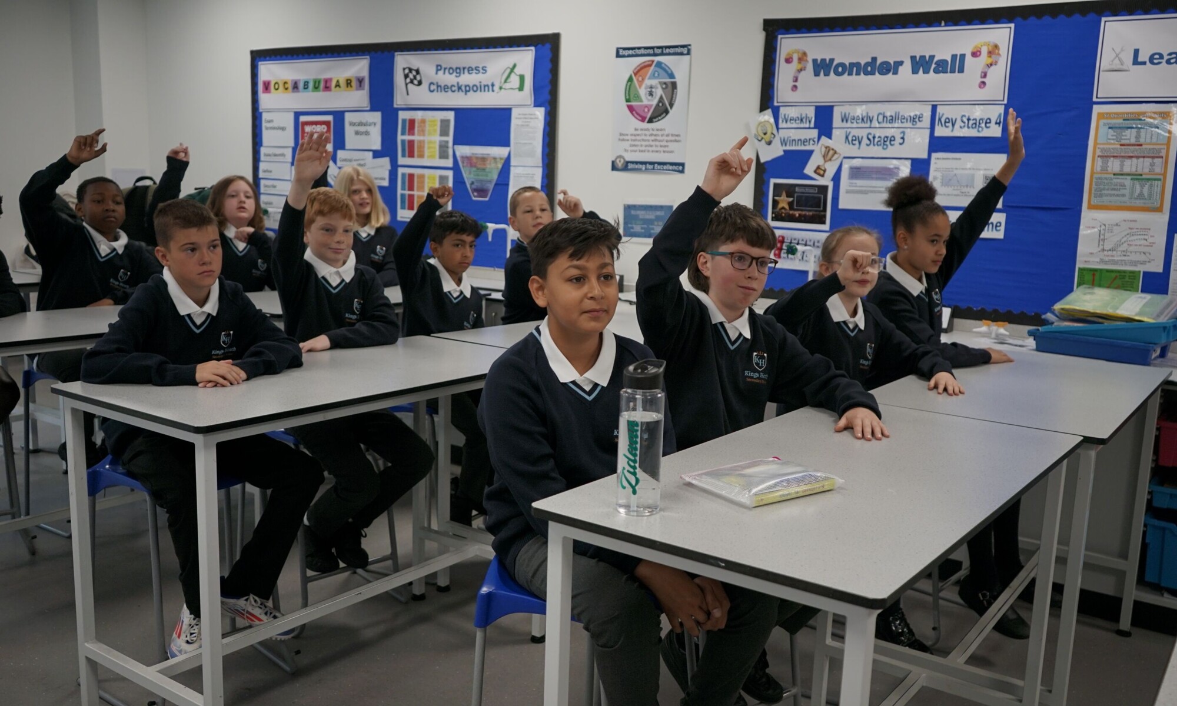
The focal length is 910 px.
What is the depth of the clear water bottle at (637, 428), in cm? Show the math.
Edge pixels: (644, 359), (637, 516)
Actual size ~ 24.0 cm
Size in pixels = sqrt((644 - 637)**2 + (516 - 359)**2) = 157 px
Distance from the camera = focal length * actual size / size in pixels = 910 * 24.0 / 157 = 139.1 cm
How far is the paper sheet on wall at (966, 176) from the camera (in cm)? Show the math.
Edge pixels: (930, 161), (1005, 161)
Actual size ~ 31.3 cm
Size in pixels = 1005 - 930 = 75 px
Distance from the camera = focal length * actual size / size in pixels = 910 * 31.3 / 75 = 379.8 cm
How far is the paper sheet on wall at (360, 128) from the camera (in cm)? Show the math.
Edge pixels: (362, 111), (362, 149)
Actual size ~ 23.5 cm
Size in pixels = 149 - 111 = 38 px
Distance from the camera = focal length * actual size / size in pixels = 910 * 23.5 / 38 = 562.8 cm
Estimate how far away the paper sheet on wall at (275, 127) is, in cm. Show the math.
Edge pixels: (278, 111), (278, 146)
Actual size ~ 23.2 cm
Size in pixels = 146 - 111 = 35 px
Distance from the camera = focal length * actual size / size in pixels = 910 * 23.2 / 35 = 603.2 cm
